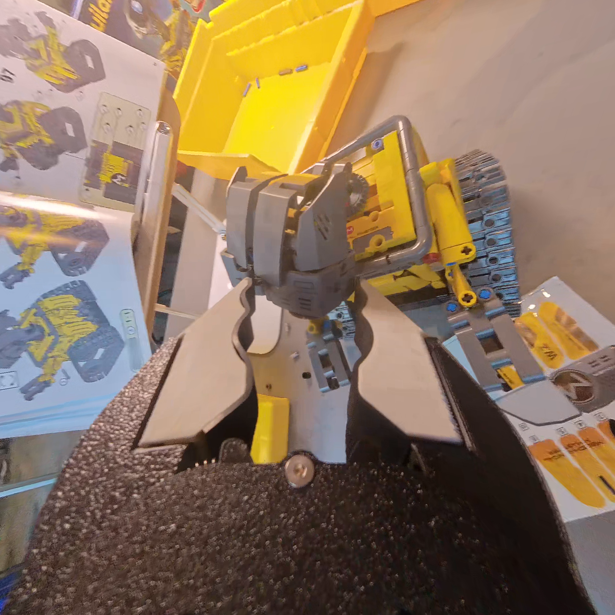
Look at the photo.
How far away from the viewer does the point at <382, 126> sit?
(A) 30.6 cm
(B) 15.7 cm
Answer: (B) 15.7 cm
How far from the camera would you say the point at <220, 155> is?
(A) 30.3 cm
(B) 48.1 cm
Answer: (A) 30.3 cm
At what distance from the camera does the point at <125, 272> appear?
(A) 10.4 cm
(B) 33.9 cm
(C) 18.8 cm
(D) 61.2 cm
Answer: (C) 18.8 cm
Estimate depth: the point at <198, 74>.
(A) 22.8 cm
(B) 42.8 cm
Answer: (B) 42.8 cm
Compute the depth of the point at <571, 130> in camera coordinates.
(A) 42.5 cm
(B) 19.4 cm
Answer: (B) 19.4 cm
